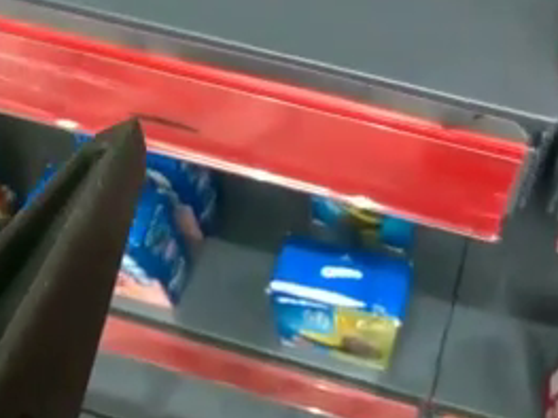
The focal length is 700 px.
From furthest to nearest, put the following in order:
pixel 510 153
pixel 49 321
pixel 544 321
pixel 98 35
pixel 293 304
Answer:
pixel 544 321 > pixel 293 304 > pixel 98 35 > pixel 510 153 > pixel 49 321

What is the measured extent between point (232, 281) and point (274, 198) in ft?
0.295

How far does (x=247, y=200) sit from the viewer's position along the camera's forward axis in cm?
67.4

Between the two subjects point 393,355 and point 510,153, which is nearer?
point 510,153

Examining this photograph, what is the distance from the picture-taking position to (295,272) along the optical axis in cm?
50.5

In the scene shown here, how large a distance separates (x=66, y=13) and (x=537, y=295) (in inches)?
19.23

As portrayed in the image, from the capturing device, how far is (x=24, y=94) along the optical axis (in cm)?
27.8

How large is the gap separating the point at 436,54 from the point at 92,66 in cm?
12.3

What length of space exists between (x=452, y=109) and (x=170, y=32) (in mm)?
103

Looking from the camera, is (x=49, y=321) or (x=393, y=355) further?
(x=393, y=355)

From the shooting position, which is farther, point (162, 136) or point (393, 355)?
point (393, 355)

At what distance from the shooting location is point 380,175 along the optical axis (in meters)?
0.242

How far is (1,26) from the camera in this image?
260 millimetres

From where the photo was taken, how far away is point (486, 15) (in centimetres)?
24.1

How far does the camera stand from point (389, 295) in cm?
48.9

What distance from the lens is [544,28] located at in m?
0.236

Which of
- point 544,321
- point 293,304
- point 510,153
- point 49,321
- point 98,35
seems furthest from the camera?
point 544,321

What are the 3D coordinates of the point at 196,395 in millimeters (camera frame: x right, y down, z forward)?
(-112, 258, 1003)

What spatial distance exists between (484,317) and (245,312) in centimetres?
21.1

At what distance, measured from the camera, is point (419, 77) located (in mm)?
231

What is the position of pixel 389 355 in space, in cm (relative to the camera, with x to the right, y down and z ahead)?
(8.8, 11.6, 55.4)

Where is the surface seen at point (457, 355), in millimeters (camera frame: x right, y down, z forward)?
(153, 126, 591)

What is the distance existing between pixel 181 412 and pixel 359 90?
2.730 feet
